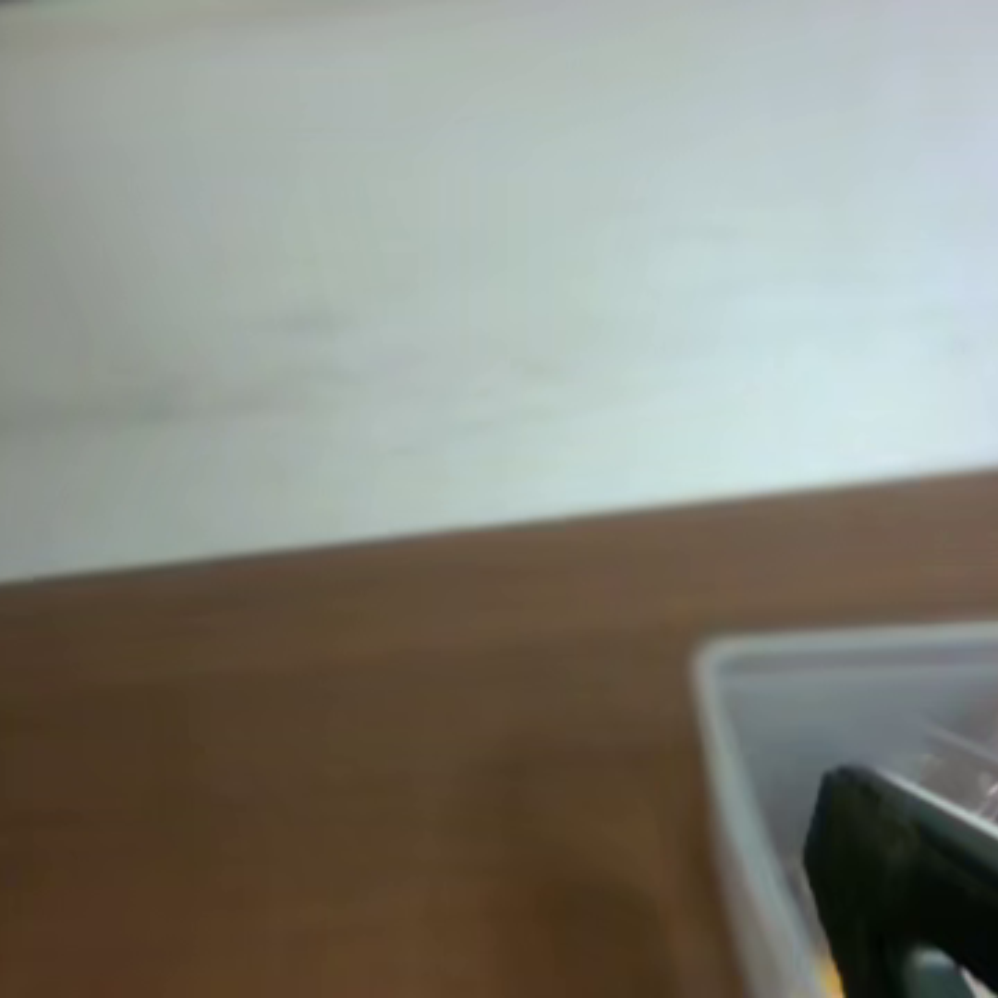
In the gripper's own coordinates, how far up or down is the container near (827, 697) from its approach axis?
Down by 14.9 cm.

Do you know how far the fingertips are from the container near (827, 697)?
Approximately 30.7 cm.

